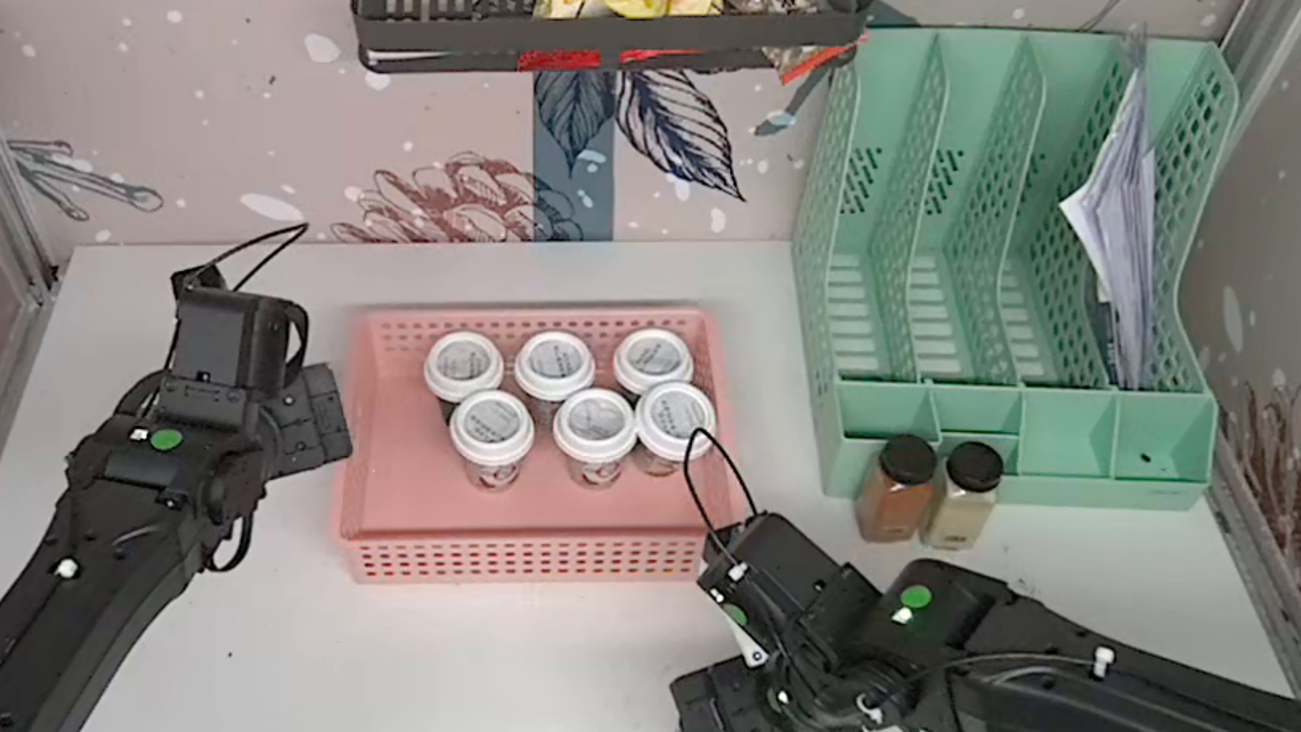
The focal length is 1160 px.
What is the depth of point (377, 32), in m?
0.911
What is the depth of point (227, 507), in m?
0.603
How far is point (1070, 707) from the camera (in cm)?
52.6
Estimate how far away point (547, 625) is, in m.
0.973
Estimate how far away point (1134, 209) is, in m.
0.914
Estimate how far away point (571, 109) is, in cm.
116.6
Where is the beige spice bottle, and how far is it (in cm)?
(959, 511), 96.4 cm
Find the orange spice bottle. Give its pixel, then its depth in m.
(900, 503), 0.959 m
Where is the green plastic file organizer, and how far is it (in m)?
(947, 294), 1.198 m
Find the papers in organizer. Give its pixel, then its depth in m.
(1113, 204), 0.908 m
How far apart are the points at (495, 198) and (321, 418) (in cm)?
50.6
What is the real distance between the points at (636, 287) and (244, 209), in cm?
42.7
